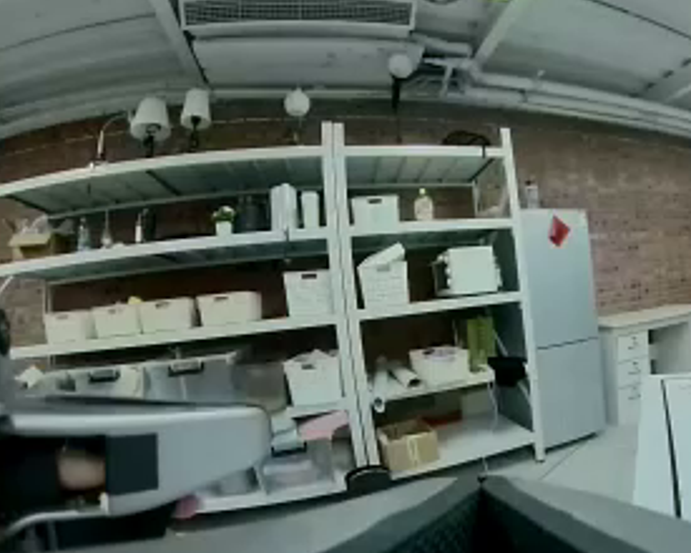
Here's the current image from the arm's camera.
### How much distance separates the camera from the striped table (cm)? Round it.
I can't spot any striped table.

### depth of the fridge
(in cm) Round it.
Roughly 195 centimeters.

